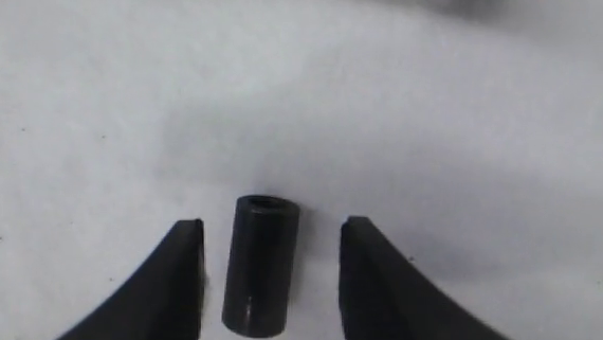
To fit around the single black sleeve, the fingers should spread 1.8cm.
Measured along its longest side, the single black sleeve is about 3.8cm.
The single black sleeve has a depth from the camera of 14.1cm.
